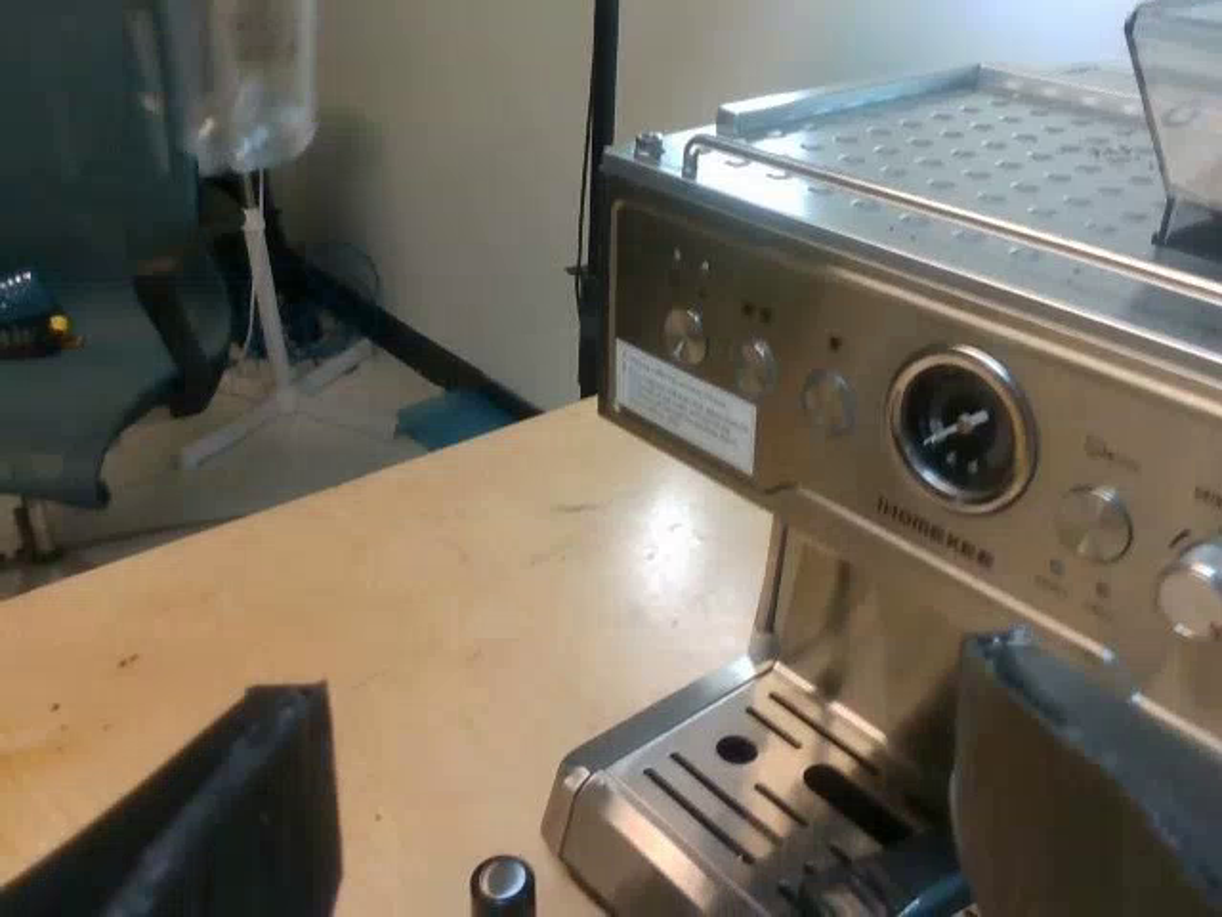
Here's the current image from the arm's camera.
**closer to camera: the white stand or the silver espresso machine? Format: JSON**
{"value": "silver espresso machine"}

